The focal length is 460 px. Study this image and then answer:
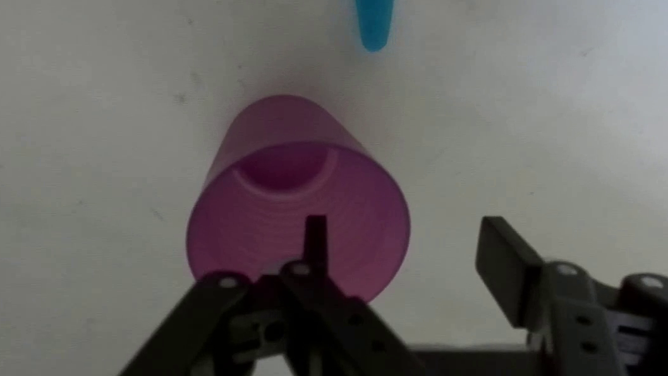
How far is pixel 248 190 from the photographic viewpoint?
9.11 inches

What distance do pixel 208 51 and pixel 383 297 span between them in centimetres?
17.7

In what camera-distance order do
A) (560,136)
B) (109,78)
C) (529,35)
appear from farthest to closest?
(560,136) > (529,35) > (109,78)

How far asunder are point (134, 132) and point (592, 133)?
0.23 m

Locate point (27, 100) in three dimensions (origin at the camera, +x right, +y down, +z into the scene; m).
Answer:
(-0.134, -0.039, 0.199)

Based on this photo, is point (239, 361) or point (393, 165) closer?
point (239, 361)

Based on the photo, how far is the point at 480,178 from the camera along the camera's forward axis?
10.13 inches

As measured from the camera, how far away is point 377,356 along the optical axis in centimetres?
8.4

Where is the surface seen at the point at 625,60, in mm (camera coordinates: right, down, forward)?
(144, -63, 236)

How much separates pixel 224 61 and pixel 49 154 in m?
0.09

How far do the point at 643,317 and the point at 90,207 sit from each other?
229 mm

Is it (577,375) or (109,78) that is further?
(109,78)

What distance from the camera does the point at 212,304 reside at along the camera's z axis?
106 mm

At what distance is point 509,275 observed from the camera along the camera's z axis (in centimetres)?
14.3

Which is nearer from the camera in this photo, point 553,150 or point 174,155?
point 174,155

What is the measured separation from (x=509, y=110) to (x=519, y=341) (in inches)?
6.92

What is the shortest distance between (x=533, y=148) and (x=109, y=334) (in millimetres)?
265

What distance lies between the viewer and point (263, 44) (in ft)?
0.67

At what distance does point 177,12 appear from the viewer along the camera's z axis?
192 mm

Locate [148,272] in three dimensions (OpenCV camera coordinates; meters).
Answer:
(-0.103, 0.047, 0.253)

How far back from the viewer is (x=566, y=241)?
11.40 inches

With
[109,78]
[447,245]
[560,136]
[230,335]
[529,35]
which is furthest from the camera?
[447,245]

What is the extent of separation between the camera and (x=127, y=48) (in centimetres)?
19.5
